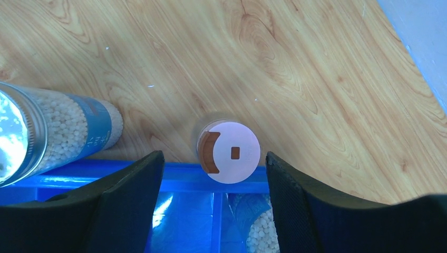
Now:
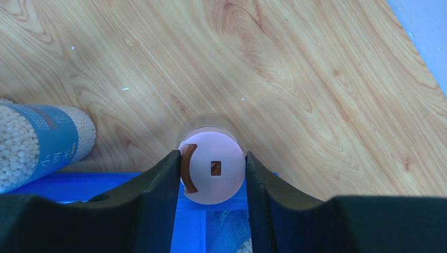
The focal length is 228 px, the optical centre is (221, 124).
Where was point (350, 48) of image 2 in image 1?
[353, 58]
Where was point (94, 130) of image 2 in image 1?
[121, 122]
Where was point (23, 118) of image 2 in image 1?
[76, 104]
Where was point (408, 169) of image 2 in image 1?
[404, 170]
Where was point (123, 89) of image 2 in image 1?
[149, 86]
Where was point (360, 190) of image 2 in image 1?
[360, 188]
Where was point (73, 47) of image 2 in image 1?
[107, 48]
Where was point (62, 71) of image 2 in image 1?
[97, 68]
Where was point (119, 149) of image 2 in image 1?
[143, 141]
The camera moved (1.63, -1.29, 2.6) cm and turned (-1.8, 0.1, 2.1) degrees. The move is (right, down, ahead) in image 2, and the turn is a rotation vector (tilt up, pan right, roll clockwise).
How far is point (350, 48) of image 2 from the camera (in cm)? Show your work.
Match in image 1: (353, 58)
Lens distortion: small
Without the rotation = (353, 58) rotated by (1.8, -0.1, -2.1) degrees = (351, 45)
Parallax in y = 45 - 48 = -3 px, too small to triangulate
Estimated depth ≈ 25.9 cm
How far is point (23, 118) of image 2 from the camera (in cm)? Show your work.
Match in image 1: (76, 104)
Lens distortion: small
Without the rotation = (76, 104) rotated by (1.8, -0.1, -2.1) degrees = (74, 102)
Parallax in x = 74 - 23 = 51 px
Pixels from centre = 74 - 221 = -147 px
Depth = (focal length * move right - pixels from centre * move ahead) / parallax = (228 * 1.63 - (-147) * 2.6) / 51 = (371.64 - (-382.2)) / 51 = 753.84 / 51 = 14.8 cm
